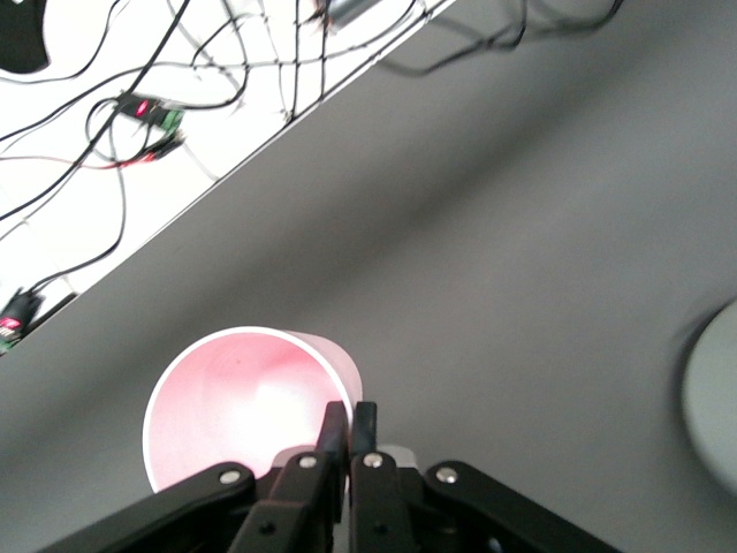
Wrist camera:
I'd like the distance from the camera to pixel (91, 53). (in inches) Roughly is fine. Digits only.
22

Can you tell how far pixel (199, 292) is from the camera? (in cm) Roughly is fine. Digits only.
55

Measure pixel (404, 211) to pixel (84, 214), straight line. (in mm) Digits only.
416

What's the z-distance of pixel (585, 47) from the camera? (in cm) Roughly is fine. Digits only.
51

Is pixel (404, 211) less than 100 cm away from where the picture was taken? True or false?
true

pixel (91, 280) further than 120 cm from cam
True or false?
false

